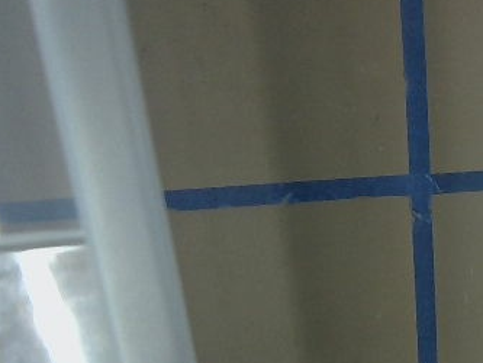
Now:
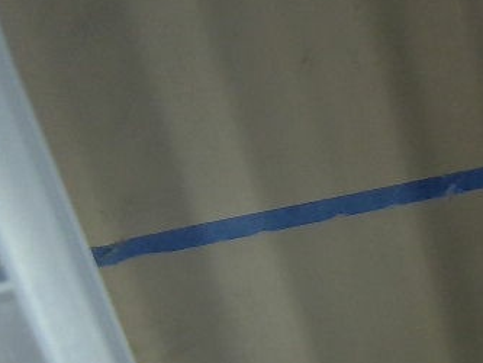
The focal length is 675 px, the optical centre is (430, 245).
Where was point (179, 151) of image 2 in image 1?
[6, 122]
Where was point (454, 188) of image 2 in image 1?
[292, 196]
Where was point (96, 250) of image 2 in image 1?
out of view
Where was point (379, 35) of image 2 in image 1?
[226, 35]
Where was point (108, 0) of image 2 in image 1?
out of view
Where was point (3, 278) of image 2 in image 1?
out of view
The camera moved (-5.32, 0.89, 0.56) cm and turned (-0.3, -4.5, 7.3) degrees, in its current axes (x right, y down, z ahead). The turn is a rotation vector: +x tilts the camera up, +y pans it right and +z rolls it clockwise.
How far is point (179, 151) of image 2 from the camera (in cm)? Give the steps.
Match in image 1: (6, 122)
Lens distortion: small
With the camera's turn undone = (6, 122) rotated by (0.3, 4.5, -7.3) degrees = (65, 173)
Shift in x = 65 − 179 = -114 px
Pixels from centre = 65 − 430 = -365 px
Depth = (focal length × move right − pixels from centre × move ahead) / shift = (675 × (-5.32) − (-365) × 0.56) / (-114) = (-3591 − (-204.4)) / (-114) = -3386.6 / (-114) = 29.7 cm
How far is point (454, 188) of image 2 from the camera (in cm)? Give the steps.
Match in image 1: (292, 196)
Lens distortion: small
With the camera's turn undone = (292, 196) rotated by (0.3, 4.5, -7.3) degrees = (341, 207)
Shift in x = 341 − 454 = -113 px
Pixels from centre = 341 − 430 = -89 px
Depth = (focal length × move right − pixels from centre × move ahead) / shift = (675 × (-5.32) − (-89) × 0.56) / (-113) = (-3591 − (-49.84)) / (-113) = -3541.16 / (-113) = 31.3 cm
